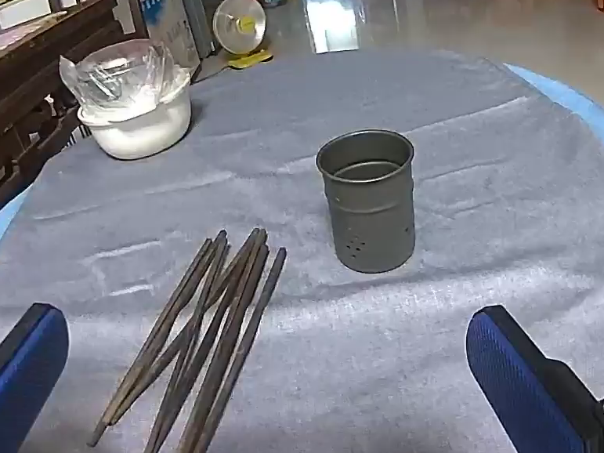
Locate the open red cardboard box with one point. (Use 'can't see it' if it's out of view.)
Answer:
can't see it
Do you see a round table anywhere?
Answer:
Yep
Is a grey metal holder cup in the frame?
Answer:
Yep
Give the pixel coordinates of the plastic-wrapped dish. (Use 'can't see it' if it's out of view.)
Answer:
<133, 103>
